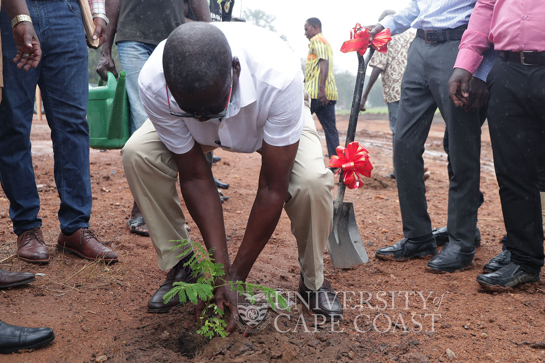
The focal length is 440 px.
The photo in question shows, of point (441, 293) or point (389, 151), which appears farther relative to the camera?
point (389, 151)

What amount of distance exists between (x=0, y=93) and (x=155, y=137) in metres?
0.71

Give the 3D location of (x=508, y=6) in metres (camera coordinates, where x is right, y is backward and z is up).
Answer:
(1.25, -2.31, 0.92)

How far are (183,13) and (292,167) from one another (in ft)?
6.66

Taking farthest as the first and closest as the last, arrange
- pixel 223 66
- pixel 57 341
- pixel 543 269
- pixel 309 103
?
pixel 543 269 > pixel 309 103 > pixel 57 341 > pixel 223 66

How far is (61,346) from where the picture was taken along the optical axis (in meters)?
1.85

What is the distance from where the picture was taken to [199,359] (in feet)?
6.07

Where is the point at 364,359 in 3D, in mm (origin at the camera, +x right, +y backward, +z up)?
(386, -1884, -752)

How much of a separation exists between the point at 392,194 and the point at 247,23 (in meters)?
3.63

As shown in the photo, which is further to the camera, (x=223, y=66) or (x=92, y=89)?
(x=92, y=89)

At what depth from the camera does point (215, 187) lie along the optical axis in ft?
7.12

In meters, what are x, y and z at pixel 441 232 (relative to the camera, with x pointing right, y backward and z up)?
(1.30, -3.42, -0.39)

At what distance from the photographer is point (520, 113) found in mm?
2404

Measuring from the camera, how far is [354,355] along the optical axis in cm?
190

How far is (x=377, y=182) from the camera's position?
18.7 ft

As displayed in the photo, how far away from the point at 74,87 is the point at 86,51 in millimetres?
242

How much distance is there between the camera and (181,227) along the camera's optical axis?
2.35m

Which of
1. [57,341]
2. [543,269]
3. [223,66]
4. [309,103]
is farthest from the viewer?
[543,269]

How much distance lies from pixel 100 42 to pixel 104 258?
55.5 inches

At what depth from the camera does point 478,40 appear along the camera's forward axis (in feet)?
8.41

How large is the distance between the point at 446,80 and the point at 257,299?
5.76 ft

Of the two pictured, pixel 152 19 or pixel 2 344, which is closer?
pixel 2 344

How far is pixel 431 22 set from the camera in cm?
283
